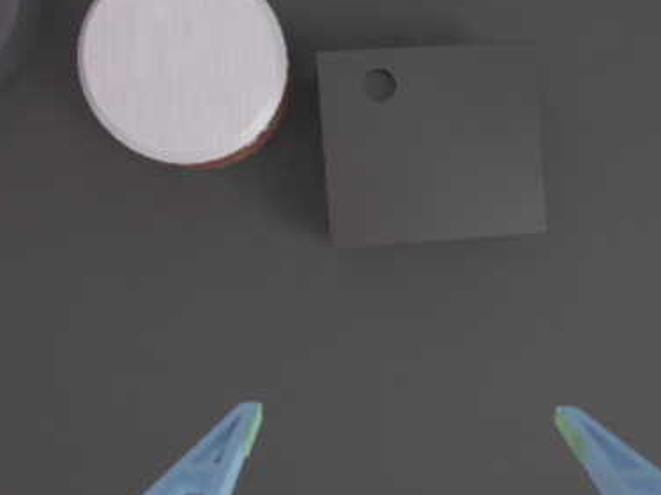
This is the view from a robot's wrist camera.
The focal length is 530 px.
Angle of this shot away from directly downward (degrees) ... 4°
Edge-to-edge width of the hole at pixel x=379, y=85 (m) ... 0.014 m
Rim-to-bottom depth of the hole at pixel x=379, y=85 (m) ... 0.005 m
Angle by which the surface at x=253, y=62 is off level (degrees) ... 0°
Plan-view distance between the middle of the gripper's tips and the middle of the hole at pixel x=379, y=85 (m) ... 0.101 m
